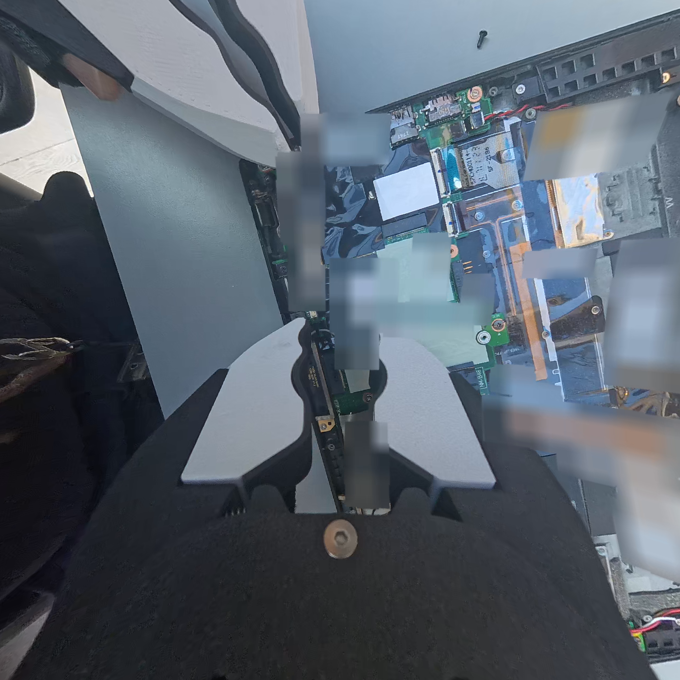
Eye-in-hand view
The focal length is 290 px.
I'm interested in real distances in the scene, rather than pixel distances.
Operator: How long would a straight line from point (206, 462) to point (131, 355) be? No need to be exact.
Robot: 21 centimeters
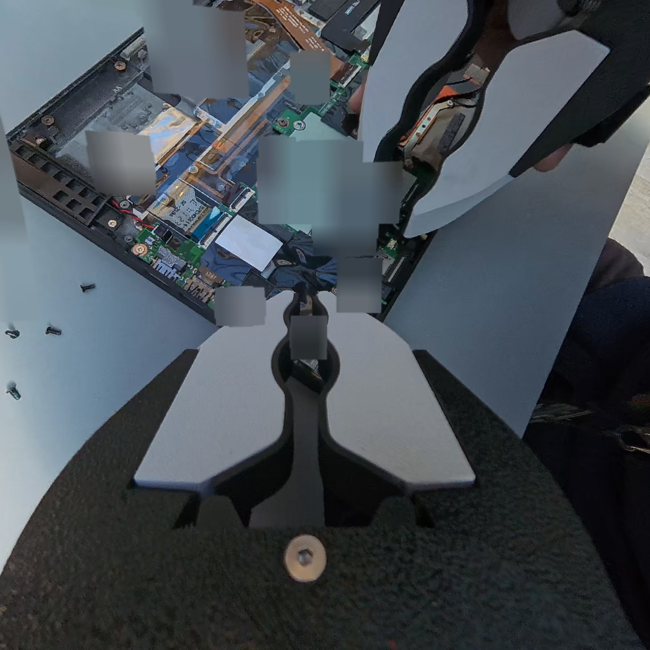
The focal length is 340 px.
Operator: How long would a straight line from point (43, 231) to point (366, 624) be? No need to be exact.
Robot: 21 centimeters
